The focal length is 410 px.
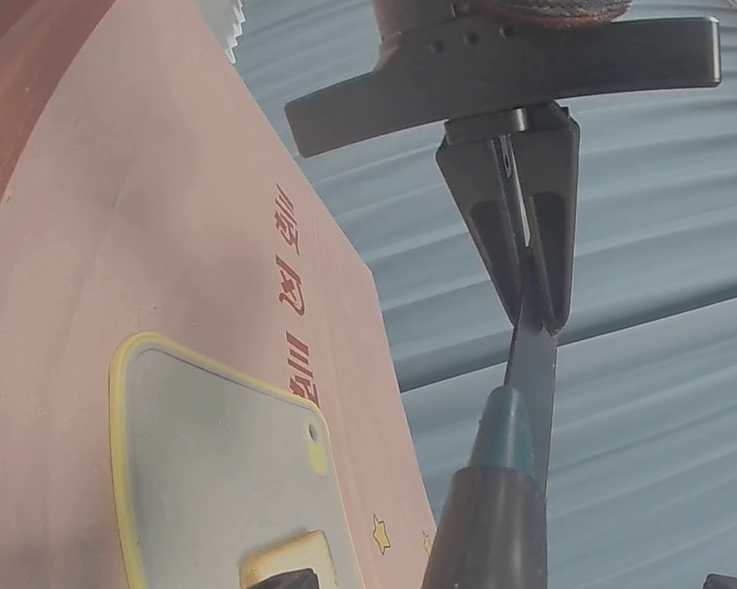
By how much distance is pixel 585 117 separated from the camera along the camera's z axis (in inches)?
54.32

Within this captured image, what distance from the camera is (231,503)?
200 millimetres

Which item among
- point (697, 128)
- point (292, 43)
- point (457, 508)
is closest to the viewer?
point (457, 508)

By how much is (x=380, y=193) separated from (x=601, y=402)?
1.04 meters

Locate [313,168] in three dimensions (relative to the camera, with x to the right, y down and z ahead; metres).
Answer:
(-0.230, -0.500, 1.703)

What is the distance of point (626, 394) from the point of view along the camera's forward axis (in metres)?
0.94

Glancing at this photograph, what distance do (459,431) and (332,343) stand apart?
2.373 feet

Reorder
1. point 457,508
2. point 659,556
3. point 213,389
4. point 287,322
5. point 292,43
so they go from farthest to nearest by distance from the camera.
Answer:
point 292,43, point 659,556, point 287,322, point 213,389, point 457,508

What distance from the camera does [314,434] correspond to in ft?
1.04

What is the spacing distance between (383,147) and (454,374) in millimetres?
959

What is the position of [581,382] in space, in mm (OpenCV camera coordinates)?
(571, 230, 997)

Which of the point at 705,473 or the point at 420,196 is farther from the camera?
the point at 420,196

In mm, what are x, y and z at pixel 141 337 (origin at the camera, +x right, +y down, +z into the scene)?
(-107, 16, 193)

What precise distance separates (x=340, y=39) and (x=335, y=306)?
6.804 ft

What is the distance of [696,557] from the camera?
0.68 m

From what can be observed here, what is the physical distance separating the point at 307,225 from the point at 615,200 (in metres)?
1.13

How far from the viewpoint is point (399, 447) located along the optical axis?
1.743ft

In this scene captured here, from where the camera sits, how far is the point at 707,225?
104.4cm

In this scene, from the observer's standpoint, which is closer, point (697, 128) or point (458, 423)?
point (458, 423)

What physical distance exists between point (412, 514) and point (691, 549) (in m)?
0.88

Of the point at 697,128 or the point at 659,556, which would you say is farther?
the point at 697,128

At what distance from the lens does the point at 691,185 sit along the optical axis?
44.20 inches

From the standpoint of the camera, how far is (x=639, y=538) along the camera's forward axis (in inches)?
30.21
